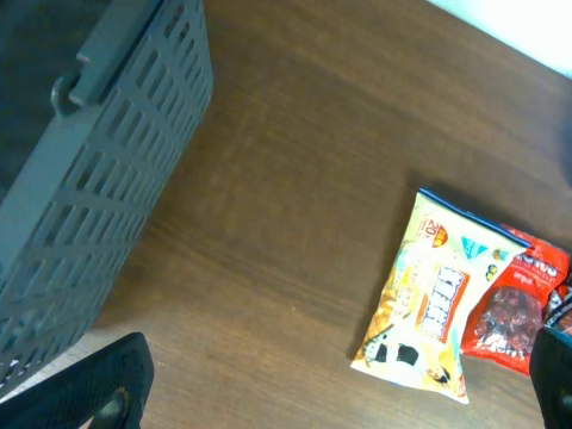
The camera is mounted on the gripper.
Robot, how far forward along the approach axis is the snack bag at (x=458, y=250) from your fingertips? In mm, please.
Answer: Around 301 millimeters.
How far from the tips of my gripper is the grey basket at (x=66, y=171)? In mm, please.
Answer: Around 199 millimeters.
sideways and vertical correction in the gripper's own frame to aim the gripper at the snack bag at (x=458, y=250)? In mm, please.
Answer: Right 126 millimeters and down 154 millimeters.
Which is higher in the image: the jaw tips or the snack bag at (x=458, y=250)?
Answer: The snack bag at (x=458, y=250).
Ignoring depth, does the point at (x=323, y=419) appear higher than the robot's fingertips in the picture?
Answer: No.
